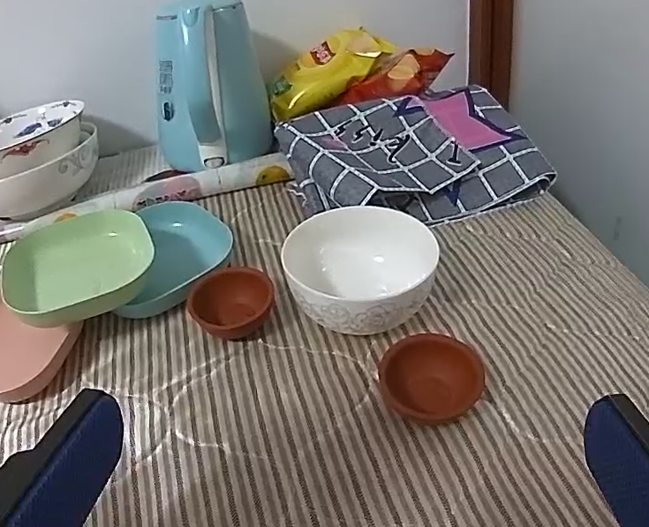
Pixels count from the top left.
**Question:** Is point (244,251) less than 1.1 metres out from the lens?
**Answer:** Yes.

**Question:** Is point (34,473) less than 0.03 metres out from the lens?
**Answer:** No.

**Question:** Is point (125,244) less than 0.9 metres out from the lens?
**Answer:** Yes.

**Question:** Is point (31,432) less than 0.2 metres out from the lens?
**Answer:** No.

